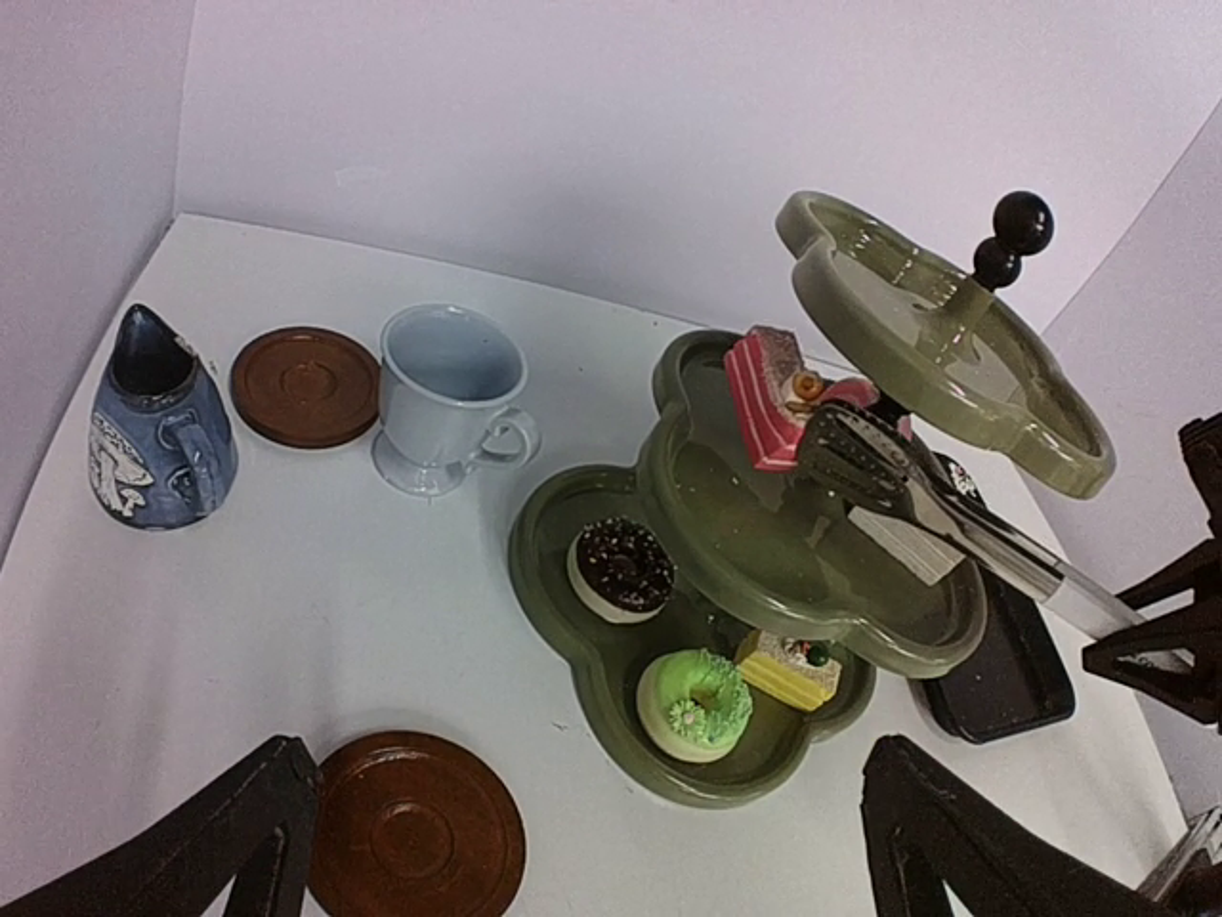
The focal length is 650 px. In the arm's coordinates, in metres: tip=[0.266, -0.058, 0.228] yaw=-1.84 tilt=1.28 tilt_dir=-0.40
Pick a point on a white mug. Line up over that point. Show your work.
White mug: at (451, 367)
Spot straight below the gripper: (390, 894)
Gap right in the image: about -0.026 m (as if seen from straight overhead; perspective puts the point's pixel right of the landing spot)
Gap up in the image: about 0.293 m
Image right, in the arm's axes = (cos(yaw), sin(yaw)) = (cos(-1.84), sin(-1.84)) = (-0.266, -0.964)
Image up, in the arm's axes = (-sin(yaw), cos(yaw)) = (0.964, -0.266)
Move = gap right * image right + gap up * image up = -0.026 * (-0.266, -0.964) + 0.293 * (0.964, -0.266) = (0.289, -0.053) m
Goal = tip + move = (0.266, -0.058) + (0.289, -0.053) = (0.555, -0.111) m
Distance to move = sqrt(0.289^2 + (-0.053)^2) = 0.294 m
Already lined up (within 0.02 m)? 0.294 >= 0.02, so no
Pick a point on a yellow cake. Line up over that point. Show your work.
Yellow cake: at (791, 669)
Spot straight below the gripper: (390, 894)
Gap right in the image: about 0.219 m
Gap up in the image: about 0.149 m
Image right, in the arm's axes = (cos(yaw), sin(yaw)) = (cos(-1.84), sin(-1.84)) = (-0.266, -0.964)
Image up, in the arm's axes = (-sin(yaw), cos(yaw)) = (0.964, -0.266)
Move = gap right * image right + gap up * image up = 0.219 * (-0.266, -0.964) + 0.149 * (0.964, -0.266) = (0.085, -0.251) m
Goal = tip + move = (0.266, -0.058) + (0.085, -0.251) = (0.351, -0.309) m
Distance to move = sqrt(0.085^2 + (-0.251)^2) = 0.265 m
Already lined up (within 0.02 m)? 0.265 >= 0.02, so no
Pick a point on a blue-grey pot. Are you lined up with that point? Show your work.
Blue-grey pot: at (163, 453)
Spot straight below the gripper: (390, 894)
Gap right in the image: about -0.162 m
Gap up in the image: about 0.170 m
Image right, in the arm's axes = (cos(yaw), sin(yaw)) = (cos(-1.84), sin(-1.84)) = (-0.266, -0.964)
Image up, in the arm's axes = (-sin(yaw), cos(yaw)) = (0.964, -0.266)
Move = gap right * image right + gap up * image up = -0.162 * (-0.266, -0.964) + 0.170 * (0.964, -0.266) = (0.207, 0.111) m
Goal = tip + move = (0.266, -0.058) + (0.207, 0.111) = (0.473, 0.053) m
Distance to move = sqrt(0.207^2 + 0.111^2) = 0.235 m
Lined up (within 0.02 m)? 0.235 >= 0.02, so no
